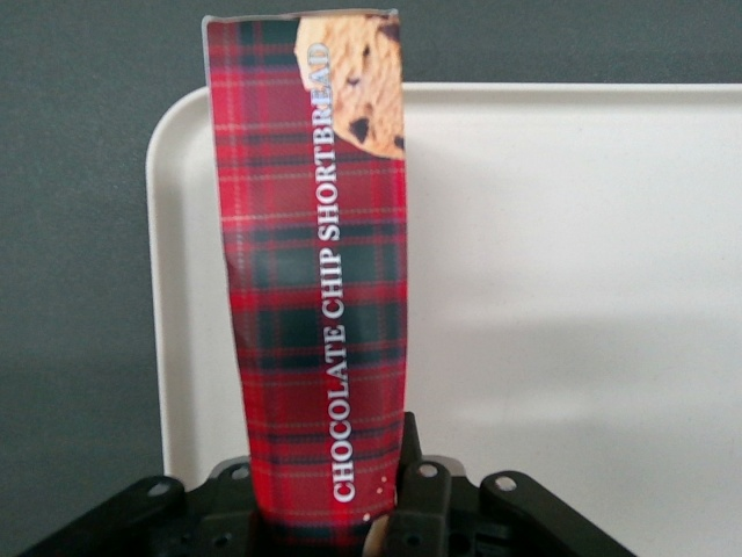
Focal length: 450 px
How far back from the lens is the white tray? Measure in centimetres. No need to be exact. 20
